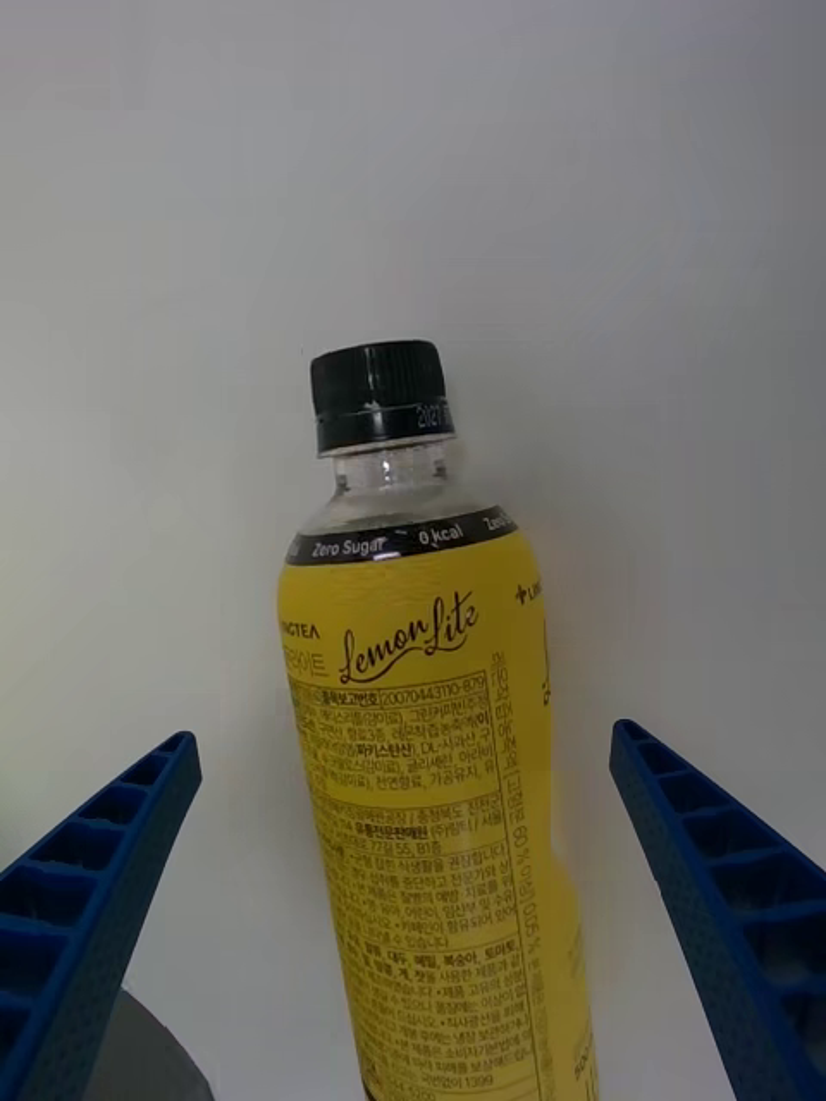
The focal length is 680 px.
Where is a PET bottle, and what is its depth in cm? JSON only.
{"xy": [429, 773], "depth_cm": 13.8}
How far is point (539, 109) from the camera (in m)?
0.156
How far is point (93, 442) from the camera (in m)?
0.226
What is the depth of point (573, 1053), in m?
0.160
